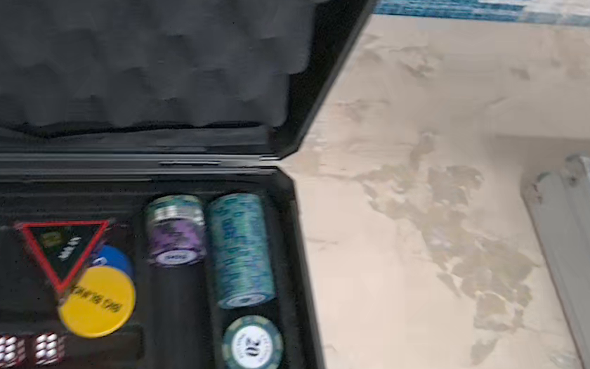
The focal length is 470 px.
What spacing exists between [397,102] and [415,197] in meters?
0.093

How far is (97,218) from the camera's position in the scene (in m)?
0.302

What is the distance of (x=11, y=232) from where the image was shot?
284 mm

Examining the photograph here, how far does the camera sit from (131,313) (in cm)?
29.0

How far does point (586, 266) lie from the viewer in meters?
0.423

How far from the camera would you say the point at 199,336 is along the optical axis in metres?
0.304

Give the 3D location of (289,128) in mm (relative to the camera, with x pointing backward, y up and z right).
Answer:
(-324, 35, -7)

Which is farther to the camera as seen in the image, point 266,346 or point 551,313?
point 551,313

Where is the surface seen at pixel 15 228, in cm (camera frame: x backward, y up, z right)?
(-28.5, -2.7, -18.4)

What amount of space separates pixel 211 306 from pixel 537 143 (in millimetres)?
374

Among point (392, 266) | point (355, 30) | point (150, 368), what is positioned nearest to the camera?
point (355, 30)

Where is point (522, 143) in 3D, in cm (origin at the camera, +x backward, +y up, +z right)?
(-50.4, 3.6, 21.8)

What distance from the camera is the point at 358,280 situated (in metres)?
0.382

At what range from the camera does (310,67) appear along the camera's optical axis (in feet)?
0.943

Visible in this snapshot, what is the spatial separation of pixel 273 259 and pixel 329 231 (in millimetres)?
78

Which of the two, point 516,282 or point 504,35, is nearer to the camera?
point 516,282

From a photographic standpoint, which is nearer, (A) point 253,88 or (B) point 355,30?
(B) point 355,30

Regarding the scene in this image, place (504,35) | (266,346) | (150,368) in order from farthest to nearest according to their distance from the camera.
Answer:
(504,35) → (266,346) → (150,368)

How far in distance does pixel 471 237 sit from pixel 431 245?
0.042 m

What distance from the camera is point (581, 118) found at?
54.9cm

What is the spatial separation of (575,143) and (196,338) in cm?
43.3

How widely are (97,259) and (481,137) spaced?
14.71 inches

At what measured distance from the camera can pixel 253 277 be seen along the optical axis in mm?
307
